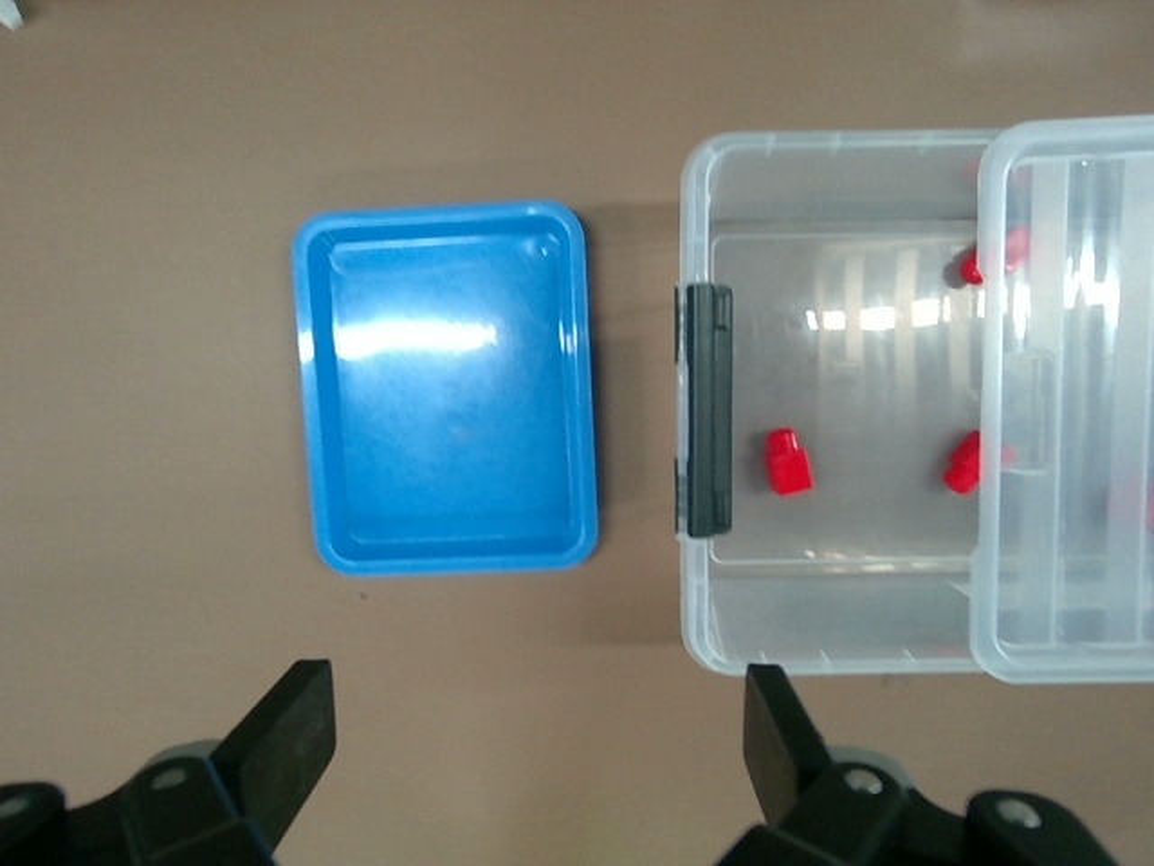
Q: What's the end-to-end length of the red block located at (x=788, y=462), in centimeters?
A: 6.1 centimeters
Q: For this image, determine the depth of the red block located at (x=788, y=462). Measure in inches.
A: 24.5 inches
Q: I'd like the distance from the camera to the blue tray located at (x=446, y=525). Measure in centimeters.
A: 67.4 centimeters
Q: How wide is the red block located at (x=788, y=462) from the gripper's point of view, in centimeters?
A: 3.8 centimeters
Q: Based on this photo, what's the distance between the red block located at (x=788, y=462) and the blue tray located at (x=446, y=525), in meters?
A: 0.325 meters
